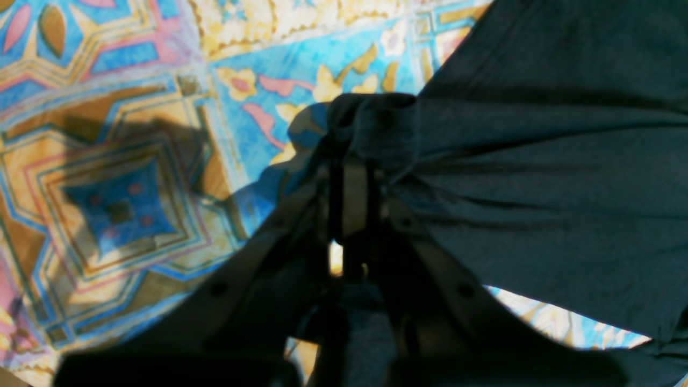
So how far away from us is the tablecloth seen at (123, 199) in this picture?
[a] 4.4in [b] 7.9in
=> a
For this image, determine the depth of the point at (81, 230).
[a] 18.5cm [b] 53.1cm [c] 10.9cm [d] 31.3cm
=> c
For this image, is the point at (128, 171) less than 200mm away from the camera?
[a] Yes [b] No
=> a
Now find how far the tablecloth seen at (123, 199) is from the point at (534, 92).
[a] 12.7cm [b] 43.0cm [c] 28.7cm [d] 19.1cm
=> d
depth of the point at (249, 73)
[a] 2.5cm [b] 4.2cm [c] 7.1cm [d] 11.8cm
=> d
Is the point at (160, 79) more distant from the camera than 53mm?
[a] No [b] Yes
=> b
